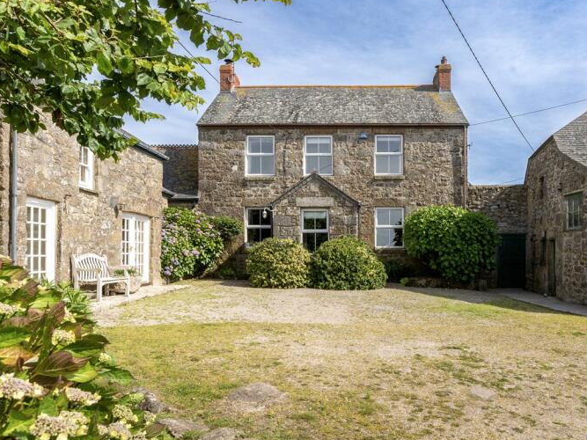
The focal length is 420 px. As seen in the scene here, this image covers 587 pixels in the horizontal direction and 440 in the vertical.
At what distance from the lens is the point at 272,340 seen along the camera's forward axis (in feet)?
22.3

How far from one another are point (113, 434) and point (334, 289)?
42.0ft

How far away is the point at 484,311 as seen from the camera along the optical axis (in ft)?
31.9

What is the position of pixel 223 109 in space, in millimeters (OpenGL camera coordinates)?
(-2924, 4731, -19078)

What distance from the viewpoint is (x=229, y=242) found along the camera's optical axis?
57.7 feet

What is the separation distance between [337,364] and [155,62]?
13.4 ft

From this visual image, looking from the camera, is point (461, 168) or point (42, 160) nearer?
point (42, 160)

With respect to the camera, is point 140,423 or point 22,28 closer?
point 140,423

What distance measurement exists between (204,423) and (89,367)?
8.90ft

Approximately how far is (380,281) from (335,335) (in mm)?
7508

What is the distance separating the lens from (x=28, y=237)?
9.01 m

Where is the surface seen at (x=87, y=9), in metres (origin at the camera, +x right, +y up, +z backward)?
(-1.34, 1.39, -3.10)

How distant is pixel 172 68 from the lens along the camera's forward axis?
3.13 metres

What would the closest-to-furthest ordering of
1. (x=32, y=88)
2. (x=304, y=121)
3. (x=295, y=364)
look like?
(x=32, y=88) < (x=295, y=364) < (x=304, y=121)

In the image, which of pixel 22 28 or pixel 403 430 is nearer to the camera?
pixel 22 28

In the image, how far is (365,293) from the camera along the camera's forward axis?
504 inches

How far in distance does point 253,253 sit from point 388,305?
19.3 feet

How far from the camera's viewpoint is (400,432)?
136 inches

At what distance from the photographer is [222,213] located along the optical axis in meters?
17.9

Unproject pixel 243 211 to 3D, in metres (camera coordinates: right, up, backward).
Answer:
(-1.98, 0.30, -17.84)

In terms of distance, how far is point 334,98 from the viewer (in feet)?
62.9

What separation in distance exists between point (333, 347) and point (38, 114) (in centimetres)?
466

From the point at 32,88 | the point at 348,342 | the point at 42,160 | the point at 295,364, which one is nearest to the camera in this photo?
the point at 32,88
